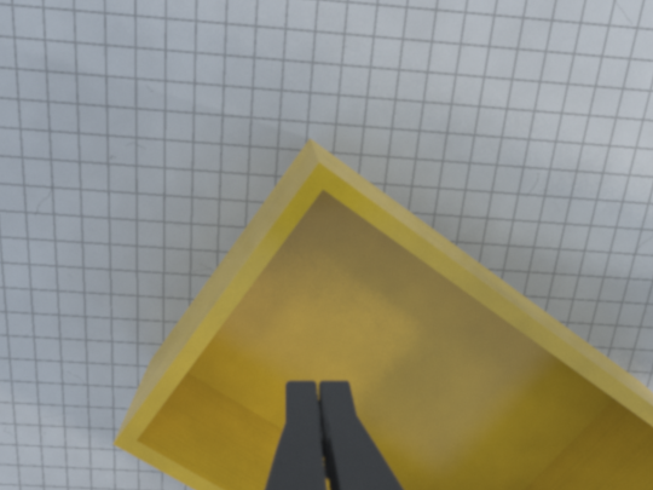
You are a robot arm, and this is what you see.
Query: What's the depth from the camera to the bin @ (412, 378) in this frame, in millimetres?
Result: 340
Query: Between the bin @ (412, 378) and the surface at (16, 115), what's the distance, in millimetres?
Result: 250
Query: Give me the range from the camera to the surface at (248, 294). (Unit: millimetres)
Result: 318
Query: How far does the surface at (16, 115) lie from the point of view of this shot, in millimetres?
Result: 287
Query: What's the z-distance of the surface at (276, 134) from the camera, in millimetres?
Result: 298
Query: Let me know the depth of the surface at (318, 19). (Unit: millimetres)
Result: 285
